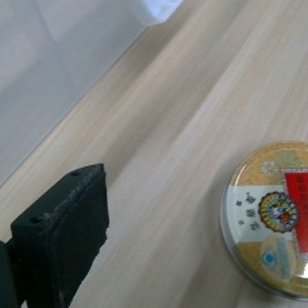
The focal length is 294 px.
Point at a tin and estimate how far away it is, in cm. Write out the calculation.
Location: (293, 219)
Endpoints: (272, 143), (305, 299)
Span in pixels = sqrt((305 - 272)^2 + (299 - 143)^2) = 159 px
Physical span: about 6.8 cm
Depth = focal length * physical span / span in pixels = 294 * 6.8 / 159 = 12.6 cm
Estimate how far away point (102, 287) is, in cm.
13.3
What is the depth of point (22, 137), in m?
0.161
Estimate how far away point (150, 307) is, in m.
0.131
